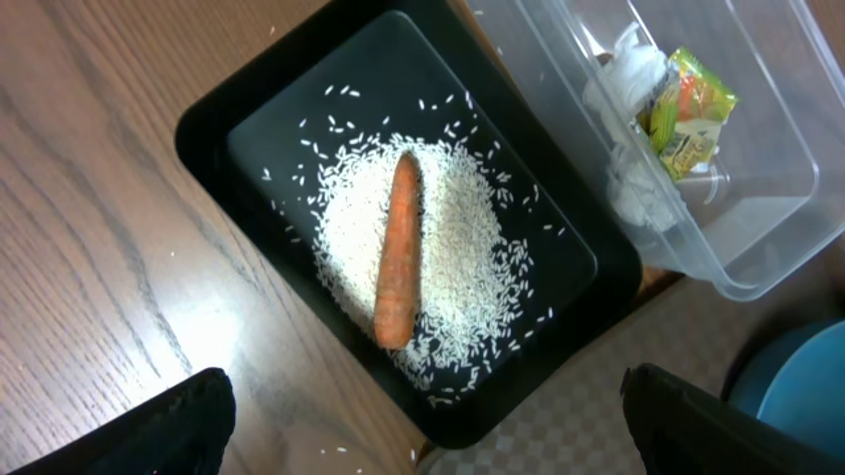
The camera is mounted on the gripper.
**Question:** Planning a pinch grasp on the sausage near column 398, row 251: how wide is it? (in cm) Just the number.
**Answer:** 2.6

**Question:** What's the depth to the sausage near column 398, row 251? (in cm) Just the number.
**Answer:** 28.2

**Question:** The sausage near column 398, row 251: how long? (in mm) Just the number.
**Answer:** 136

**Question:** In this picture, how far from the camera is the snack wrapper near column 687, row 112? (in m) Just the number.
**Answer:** 0.275

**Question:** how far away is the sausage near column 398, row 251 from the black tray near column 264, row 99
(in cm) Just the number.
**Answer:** 13.5

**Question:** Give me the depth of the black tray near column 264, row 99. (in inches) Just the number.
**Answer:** 11.2

